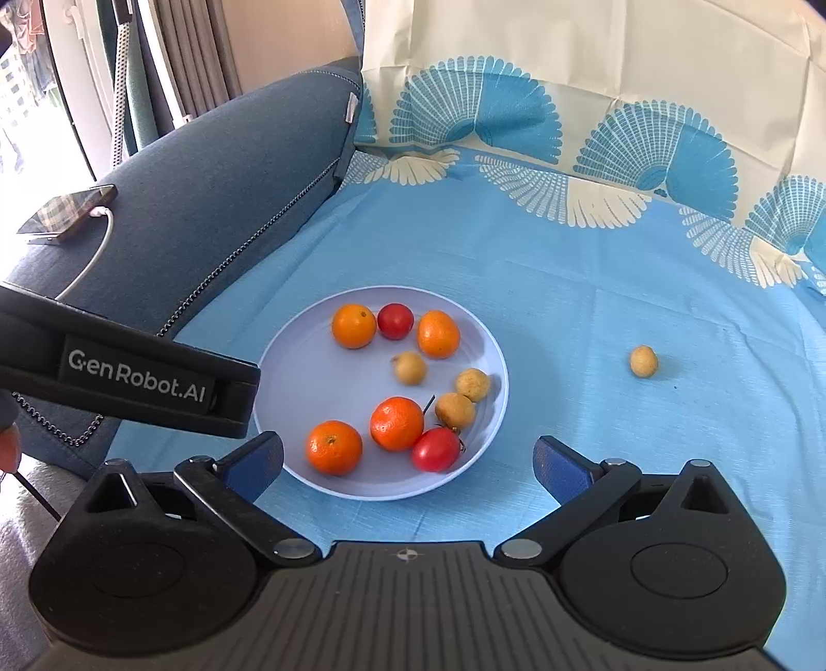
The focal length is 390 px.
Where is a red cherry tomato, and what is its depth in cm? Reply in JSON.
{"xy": [394, 320], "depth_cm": 32.5}
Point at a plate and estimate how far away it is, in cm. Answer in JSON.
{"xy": [314, 381], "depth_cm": 30.7}
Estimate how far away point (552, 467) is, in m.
0.11
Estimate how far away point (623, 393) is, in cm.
29.2
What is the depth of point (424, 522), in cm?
24.0
